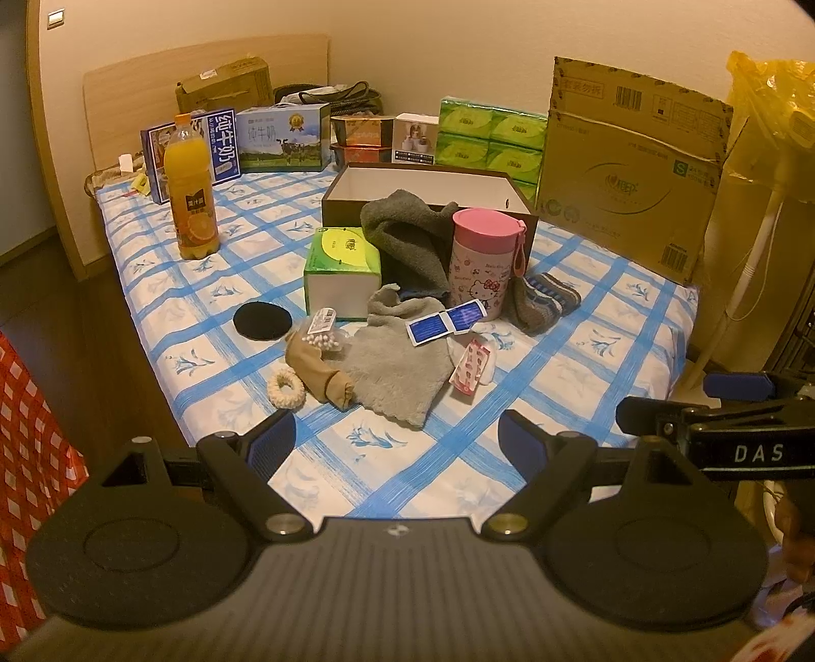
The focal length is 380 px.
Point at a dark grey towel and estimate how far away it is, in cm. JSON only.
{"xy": [411, 235], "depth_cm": 51.9}
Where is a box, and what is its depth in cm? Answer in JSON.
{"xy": [635, 148], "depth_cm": 58.9}
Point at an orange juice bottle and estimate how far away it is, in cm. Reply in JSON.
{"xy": [185, 155], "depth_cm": 54.2}
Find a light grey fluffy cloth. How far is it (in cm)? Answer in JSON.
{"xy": [397, 378], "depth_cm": 41.7}
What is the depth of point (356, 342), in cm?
47.2
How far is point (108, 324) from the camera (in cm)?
125.6
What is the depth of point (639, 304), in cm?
57.6
